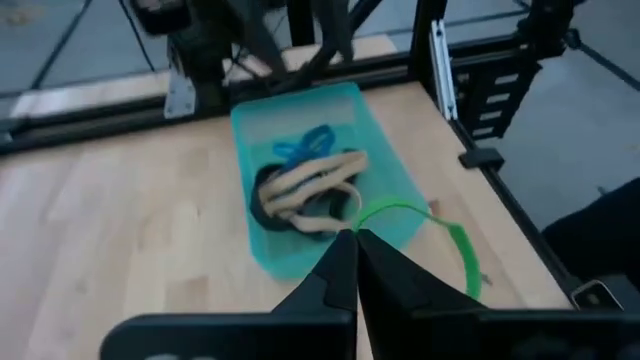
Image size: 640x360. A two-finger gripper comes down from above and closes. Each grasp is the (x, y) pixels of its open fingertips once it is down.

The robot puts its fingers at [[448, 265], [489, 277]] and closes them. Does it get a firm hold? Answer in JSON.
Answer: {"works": true}

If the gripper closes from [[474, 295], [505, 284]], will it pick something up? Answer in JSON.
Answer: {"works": false, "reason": "misses"}

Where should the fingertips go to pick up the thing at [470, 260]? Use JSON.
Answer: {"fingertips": [[448, 252], [477, 242]]}

